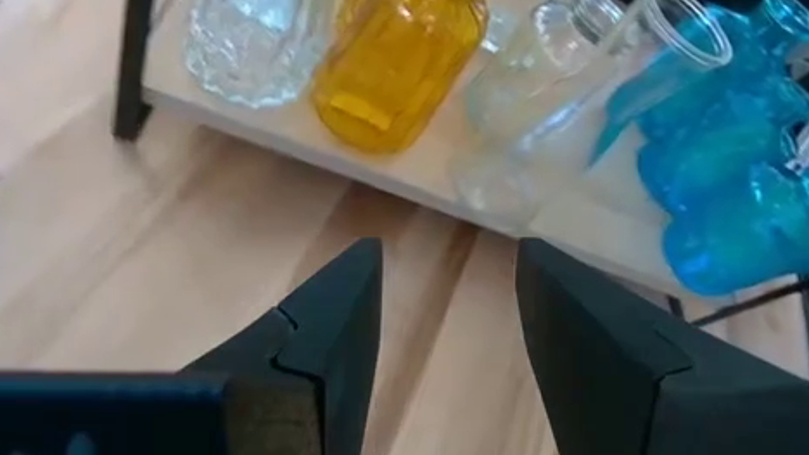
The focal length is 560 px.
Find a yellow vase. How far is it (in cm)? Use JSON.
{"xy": [396, 57], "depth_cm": 26.3}
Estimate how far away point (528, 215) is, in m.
0.337
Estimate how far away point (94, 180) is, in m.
0.271
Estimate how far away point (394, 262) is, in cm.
32.7
